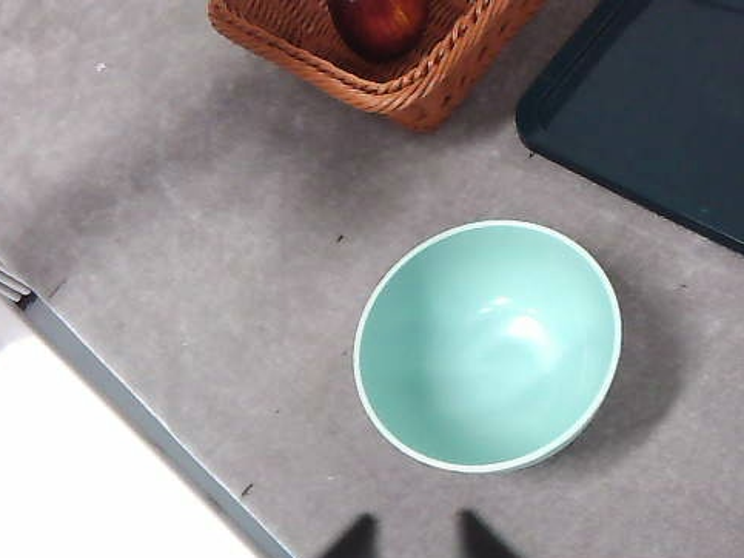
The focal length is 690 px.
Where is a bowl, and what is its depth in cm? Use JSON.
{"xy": [490, 341], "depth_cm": 36.1}
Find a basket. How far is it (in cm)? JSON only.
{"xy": [418, 70], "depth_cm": 36.5}
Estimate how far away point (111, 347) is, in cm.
44.7
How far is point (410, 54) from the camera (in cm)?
44.9
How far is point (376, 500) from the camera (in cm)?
35.4
